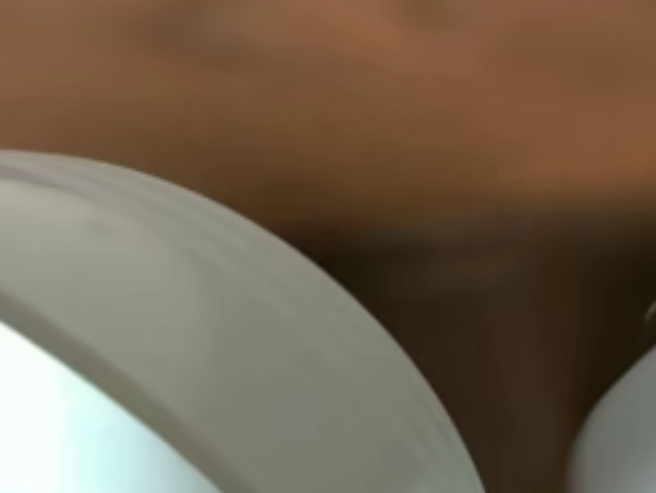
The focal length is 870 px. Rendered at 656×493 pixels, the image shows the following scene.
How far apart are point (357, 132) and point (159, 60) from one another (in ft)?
0.238

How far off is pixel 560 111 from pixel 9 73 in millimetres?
184

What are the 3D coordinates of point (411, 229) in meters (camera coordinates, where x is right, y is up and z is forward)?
(0.027, 0.005, 0.274)

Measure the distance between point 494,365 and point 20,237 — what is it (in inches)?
7.77

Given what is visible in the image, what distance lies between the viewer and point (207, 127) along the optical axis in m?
0.298

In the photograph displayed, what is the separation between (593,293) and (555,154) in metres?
0.054

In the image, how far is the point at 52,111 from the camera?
30.4cm

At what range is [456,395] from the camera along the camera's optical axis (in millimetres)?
246

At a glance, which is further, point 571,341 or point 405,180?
point 405,180

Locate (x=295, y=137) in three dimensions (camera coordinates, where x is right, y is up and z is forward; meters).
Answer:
(-0.009, 0.035, 0.294)

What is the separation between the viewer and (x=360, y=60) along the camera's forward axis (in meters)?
0.310

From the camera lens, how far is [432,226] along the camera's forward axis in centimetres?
27.5

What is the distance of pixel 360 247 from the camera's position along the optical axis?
272 mm

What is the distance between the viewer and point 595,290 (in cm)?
26.1

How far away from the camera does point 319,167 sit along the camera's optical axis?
288 millimetres

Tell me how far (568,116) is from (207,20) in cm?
13.1

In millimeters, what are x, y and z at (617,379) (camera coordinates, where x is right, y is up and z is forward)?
(85, -39, 246)

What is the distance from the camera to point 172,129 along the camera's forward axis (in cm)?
29.8

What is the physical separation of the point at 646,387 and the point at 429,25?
0.559ft

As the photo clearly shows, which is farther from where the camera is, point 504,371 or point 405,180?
point 405,180
